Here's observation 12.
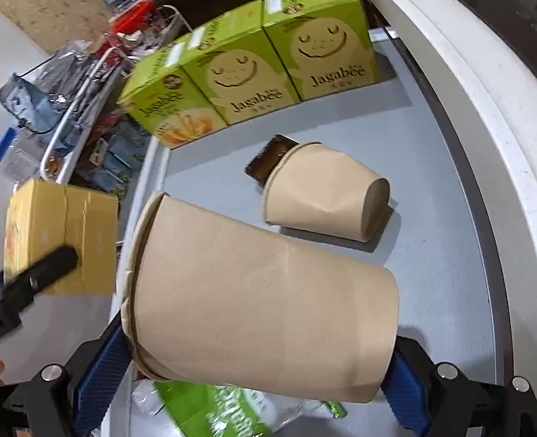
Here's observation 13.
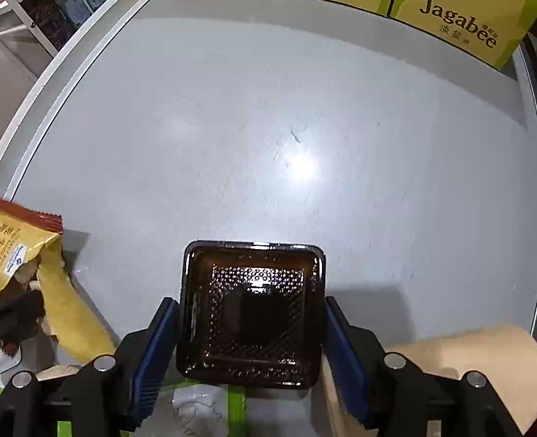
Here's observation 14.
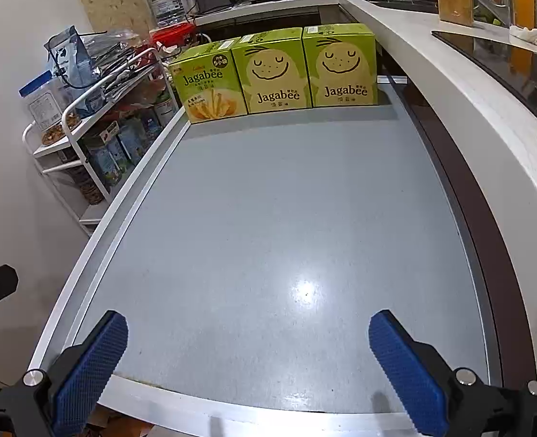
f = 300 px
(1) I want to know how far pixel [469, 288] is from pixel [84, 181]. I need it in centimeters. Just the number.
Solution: 88.5
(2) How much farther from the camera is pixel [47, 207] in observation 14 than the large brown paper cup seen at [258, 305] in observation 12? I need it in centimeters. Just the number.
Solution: 56.1
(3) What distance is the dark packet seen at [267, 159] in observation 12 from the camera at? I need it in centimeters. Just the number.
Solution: 29.7
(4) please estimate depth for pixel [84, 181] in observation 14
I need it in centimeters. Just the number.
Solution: 72.7
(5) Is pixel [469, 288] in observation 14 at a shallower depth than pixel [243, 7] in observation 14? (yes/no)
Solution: yes
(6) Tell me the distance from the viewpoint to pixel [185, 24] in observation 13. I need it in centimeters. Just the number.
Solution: 18.7
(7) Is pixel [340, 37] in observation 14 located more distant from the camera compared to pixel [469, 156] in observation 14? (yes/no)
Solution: yes
